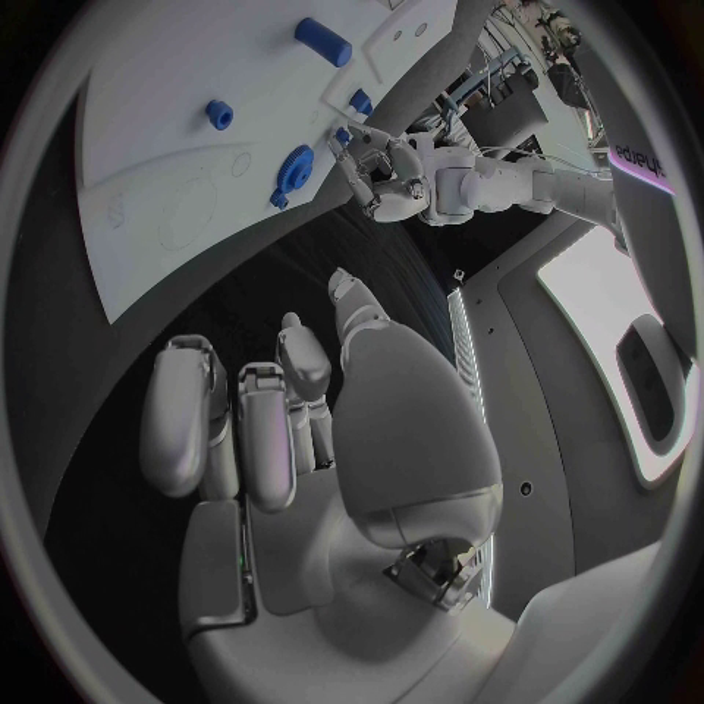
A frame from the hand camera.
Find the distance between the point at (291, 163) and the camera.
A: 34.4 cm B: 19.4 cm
B
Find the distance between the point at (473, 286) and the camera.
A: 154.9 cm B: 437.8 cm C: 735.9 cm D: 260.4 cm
D
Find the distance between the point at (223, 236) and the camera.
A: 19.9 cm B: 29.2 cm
A
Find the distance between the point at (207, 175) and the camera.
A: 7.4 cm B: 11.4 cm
B
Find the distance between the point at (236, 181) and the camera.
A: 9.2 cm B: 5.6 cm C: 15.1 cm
C
